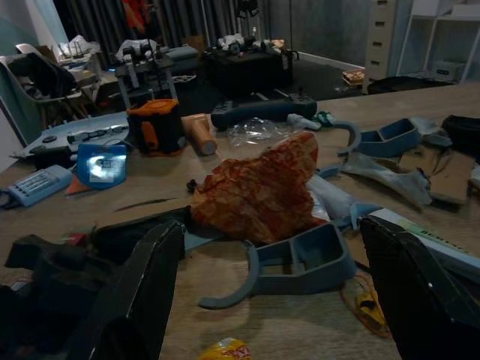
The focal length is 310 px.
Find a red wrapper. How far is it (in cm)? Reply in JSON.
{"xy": [259, 194], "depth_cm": 31.7}
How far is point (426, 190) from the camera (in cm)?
33.0
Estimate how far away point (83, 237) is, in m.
0.332
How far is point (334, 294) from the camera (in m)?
0.263
